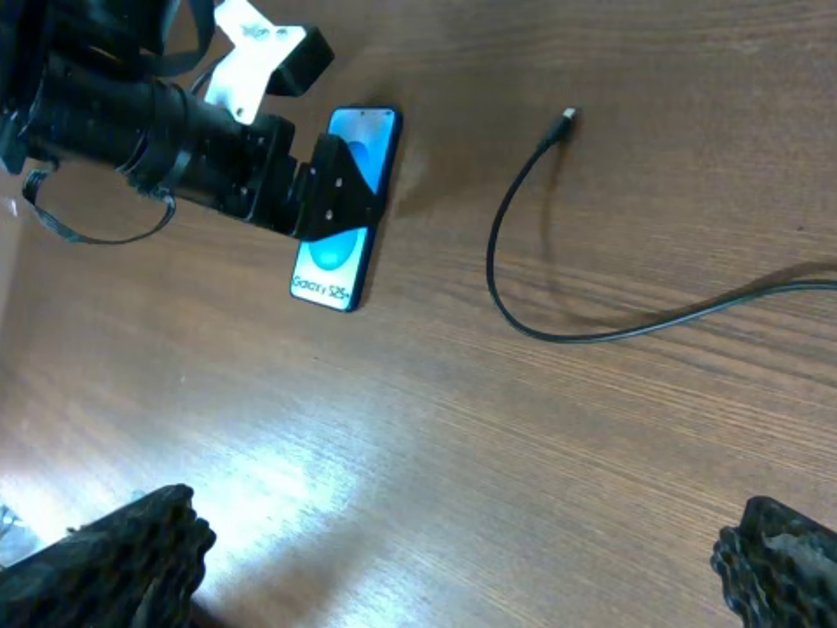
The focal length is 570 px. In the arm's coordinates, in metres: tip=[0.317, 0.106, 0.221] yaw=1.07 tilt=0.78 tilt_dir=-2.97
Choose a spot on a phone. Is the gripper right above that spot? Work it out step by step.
Phone: pixel (330, 264)
Where the gripper would land: (711, 442)
Gap right in the image ≈ -0.270 m
Gap up in the image ≈ 0.126 m
Image right, in the arm's axes = (cos(yaw), sin(yaw)) = (cos(1.07), sin(1.07)) = (0.480, 0.877)
Image up, in the arm's axes = (-sin(yaw), cos(yaw)) = (-0.877, 0.480)
Move = gap right × image right + gap up × image up = -0.270 × (0.480, 0.877) + 0.126 × (-0.877, 0.480) = (-0.240, -0.176) m
Goal = tip + move = (0.317, 0.106) + (-0.240, -0.176) = (0.077, -0.070) m
Distance to move = √((-0.240)² + (-0.176)²) = 0.298 m
Lined up (within 0.02 m)? 0.298 ≥ 0.02, so no
